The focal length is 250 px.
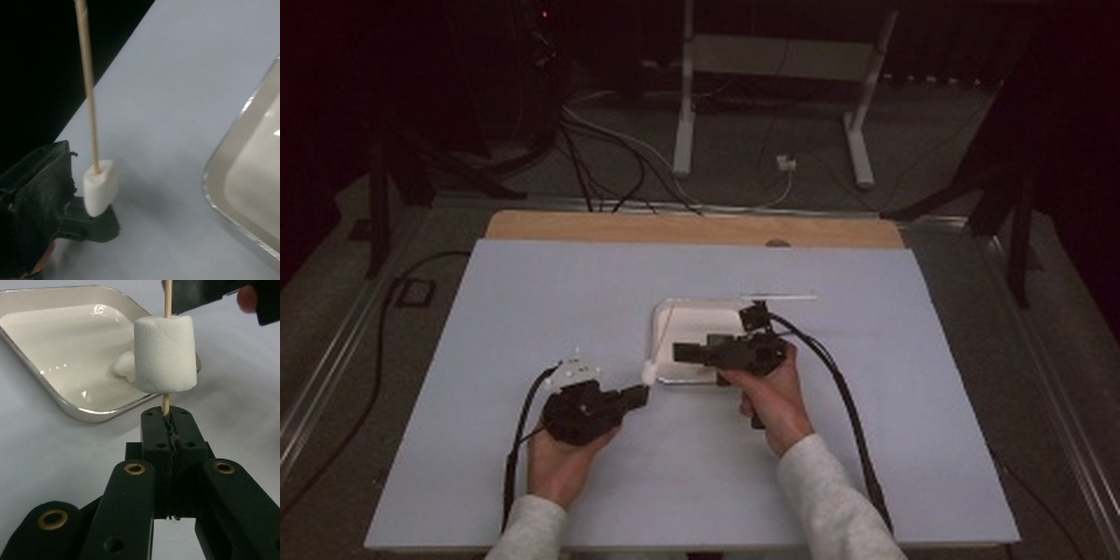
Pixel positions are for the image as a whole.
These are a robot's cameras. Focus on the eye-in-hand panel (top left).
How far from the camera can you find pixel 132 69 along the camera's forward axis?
0.398 meters

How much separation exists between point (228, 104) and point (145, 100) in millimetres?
126

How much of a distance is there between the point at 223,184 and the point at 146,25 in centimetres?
35.4

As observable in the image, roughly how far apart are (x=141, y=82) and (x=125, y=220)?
19.4 cm

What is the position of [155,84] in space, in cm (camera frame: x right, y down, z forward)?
(2.1, -7.2, 33.0)

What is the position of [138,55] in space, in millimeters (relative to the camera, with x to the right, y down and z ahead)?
(-2, -136, 408)

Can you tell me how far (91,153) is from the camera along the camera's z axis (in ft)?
1.172

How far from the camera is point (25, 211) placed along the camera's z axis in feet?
0.221

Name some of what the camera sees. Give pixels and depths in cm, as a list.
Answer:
- tray (236, 145): 19.1 cm

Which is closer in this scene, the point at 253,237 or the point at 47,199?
the point at 47,199

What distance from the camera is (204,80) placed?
26.6 centimetres

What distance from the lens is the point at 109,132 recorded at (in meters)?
0.352

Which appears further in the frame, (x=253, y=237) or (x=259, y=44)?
(x=259, y=44)

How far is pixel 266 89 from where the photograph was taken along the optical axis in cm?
19.0

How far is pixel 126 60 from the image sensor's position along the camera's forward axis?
0.431 m

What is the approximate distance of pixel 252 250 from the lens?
0.156 meters

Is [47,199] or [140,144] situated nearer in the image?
[47,199]
